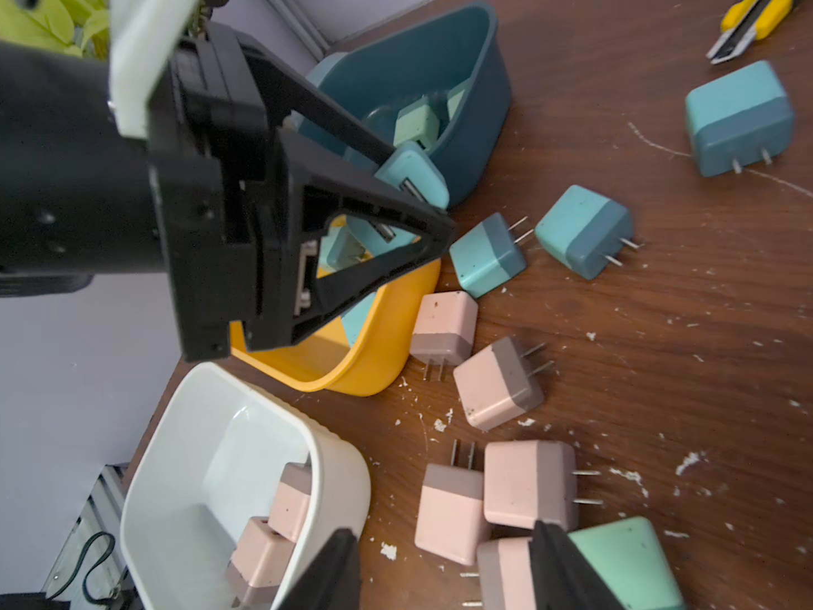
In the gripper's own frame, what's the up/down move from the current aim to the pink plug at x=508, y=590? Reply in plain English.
Jog 10.1 cm down.
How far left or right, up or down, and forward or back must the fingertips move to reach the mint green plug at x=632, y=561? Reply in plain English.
It's 8.8 cm right, 6.9 cm down and 4.5 cm forward.
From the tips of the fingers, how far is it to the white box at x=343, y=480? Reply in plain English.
It measures 17.3 cm.
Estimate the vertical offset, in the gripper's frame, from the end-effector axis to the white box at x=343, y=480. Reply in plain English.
In the gripper frame, the vertical correction needed to align with the white box at x=343, y=480 is 10.6 cm down.
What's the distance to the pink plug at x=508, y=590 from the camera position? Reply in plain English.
Approximately 18.7 cm.
